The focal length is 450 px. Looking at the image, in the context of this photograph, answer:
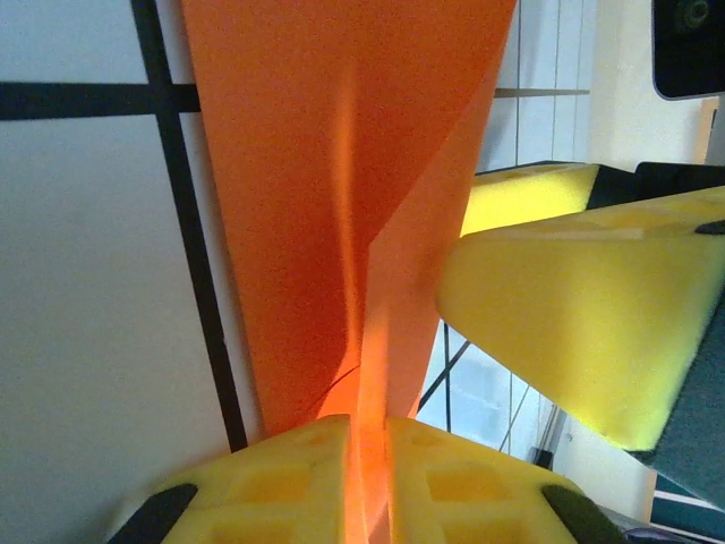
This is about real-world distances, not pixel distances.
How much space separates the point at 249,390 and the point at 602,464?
0.707 metres

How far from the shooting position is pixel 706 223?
6.6 cm

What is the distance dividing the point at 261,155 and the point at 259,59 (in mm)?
15

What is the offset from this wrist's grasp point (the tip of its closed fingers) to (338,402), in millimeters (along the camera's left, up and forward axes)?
(6, 5, 8)

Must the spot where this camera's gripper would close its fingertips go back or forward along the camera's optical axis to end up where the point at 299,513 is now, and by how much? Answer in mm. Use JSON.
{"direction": "back", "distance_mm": 35}

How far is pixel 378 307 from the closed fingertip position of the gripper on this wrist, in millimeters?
27

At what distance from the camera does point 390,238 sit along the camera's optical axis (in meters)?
0.093

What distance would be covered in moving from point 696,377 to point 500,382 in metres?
0.197

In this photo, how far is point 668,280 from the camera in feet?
0.198

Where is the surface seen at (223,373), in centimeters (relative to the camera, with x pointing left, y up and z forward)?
(2.4, -1.7, 7.8)

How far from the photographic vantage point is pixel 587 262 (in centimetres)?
6.4

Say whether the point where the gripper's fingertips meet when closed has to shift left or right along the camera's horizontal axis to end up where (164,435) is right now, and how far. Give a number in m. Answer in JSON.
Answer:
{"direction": "left", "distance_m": 0.032}

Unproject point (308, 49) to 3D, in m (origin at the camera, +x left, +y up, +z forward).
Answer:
(0.009, 0.040, 0.080)

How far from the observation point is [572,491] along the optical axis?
0.208 feet

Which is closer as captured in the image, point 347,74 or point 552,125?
point 347,74

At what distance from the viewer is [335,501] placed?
6.1 cm

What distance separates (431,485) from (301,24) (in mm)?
79

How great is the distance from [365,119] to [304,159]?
1.8 centimetres

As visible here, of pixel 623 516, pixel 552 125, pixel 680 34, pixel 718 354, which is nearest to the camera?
pixel 718 354

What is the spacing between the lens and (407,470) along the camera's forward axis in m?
0.069

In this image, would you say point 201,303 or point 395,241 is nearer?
point 201,303

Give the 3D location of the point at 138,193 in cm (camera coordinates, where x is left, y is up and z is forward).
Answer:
(3.1, 1.1, 6.2)

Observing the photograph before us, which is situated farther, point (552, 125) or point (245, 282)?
point (552, 125)

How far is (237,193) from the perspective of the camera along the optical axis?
0.074 meters

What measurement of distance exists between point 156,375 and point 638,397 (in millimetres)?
71

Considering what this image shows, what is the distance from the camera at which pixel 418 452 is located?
0.244 ft

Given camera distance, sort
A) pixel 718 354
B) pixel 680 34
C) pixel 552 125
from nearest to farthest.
pixel 718 354 → pixel 680 34 → pixel 552 125
